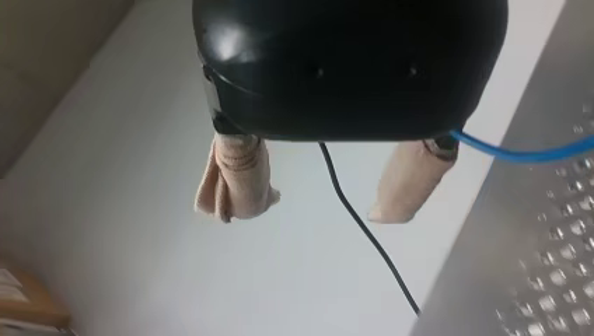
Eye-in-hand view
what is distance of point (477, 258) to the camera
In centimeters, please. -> From the viewpoint of this photo, point (477, 258) is 31.8 centimeters away.
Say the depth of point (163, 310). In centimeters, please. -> Along the camera's viewing axis, point (163, 310) is 125.8 centimeters out.
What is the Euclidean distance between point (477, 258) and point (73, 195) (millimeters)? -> From point (477, 258) to point (73, 195) it is 1698 millimeters.
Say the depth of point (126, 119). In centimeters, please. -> Relative to the camera, point (126, 119) sits at a depth of 176.8 centimeters.
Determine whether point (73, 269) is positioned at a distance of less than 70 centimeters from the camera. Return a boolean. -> false
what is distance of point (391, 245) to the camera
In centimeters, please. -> In this image, the depth of point (391, 245) is roughly 103.2 centimeters.
